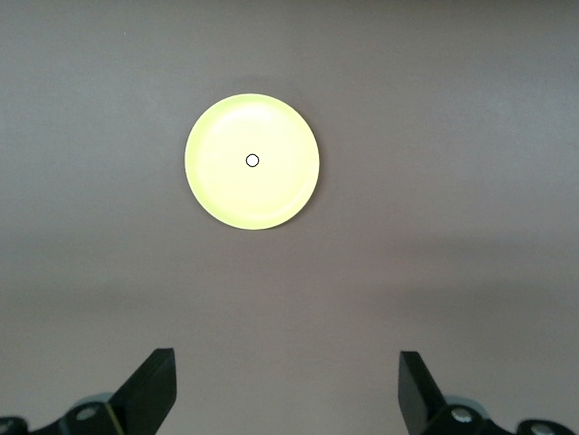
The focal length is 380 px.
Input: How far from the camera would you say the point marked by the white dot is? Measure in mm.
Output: 534 mm
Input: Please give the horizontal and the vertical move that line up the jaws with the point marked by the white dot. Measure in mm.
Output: Left: 75 mm, then up: 103 mm
